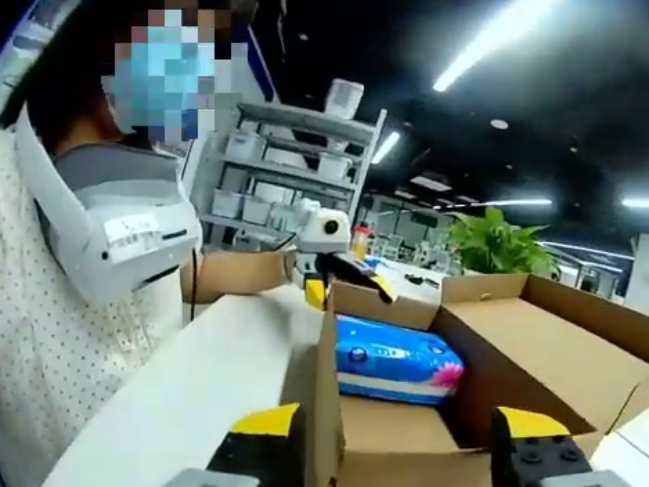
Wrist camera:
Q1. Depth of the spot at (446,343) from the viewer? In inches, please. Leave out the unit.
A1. 11.9

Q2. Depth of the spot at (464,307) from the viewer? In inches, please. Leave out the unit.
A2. 13.5

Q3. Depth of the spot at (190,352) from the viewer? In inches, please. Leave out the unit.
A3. 11.0

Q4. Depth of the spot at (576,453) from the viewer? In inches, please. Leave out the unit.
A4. 1.7

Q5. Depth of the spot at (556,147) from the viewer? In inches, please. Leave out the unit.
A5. 99.2

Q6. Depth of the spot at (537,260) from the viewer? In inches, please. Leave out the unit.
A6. 26.3

